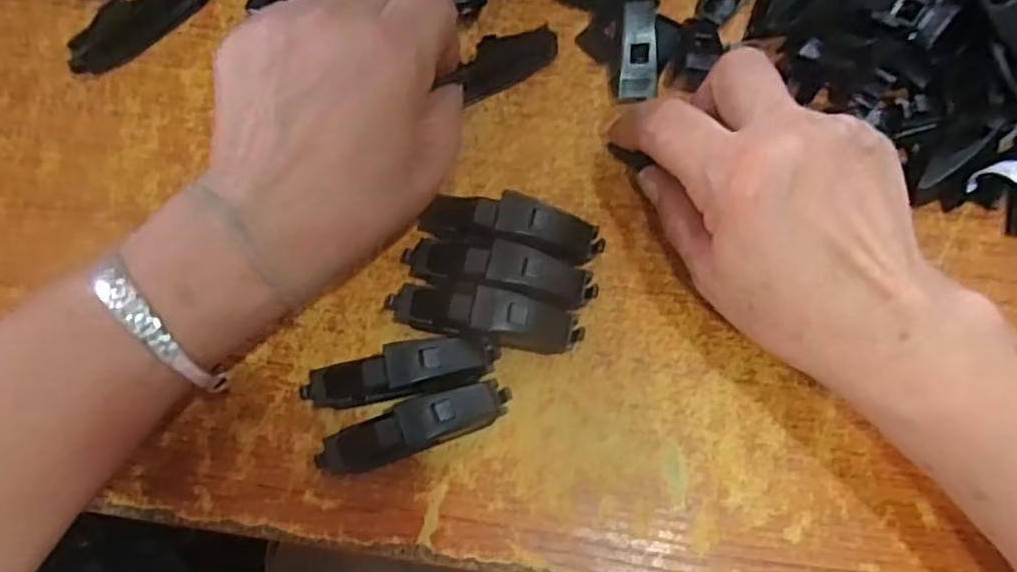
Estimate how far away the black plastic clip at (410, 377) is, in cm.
29.3
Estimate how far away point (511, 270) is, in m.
0.292
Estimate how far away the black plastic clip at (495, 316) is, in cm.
30.0
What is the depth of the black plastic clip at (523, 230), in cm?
30.7
